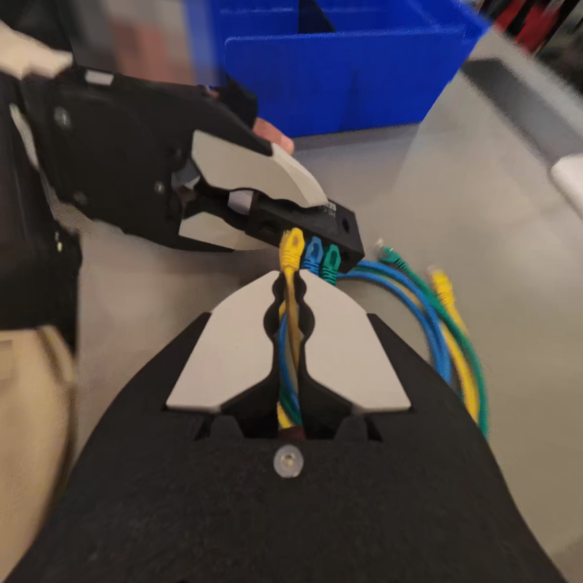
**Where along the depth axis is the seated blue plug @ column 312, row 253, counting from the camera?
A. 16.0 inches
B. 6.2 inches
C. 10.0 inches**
B

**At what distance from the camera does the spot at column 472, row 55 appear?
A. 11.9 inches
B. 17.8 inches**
B

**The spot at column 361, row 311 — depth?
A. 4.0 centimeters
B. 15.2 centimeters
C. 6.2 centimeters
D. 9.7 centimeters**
D

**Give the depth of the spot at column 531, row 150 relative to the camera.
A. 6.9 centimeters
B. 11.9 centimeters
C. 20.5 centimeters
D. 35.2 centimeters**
D

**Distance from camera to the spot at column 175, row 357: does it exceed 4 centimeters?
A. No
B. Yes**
B

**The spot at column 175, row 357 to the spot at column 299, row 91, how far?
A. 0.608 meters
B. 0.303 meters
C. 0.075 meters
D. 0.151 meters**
B

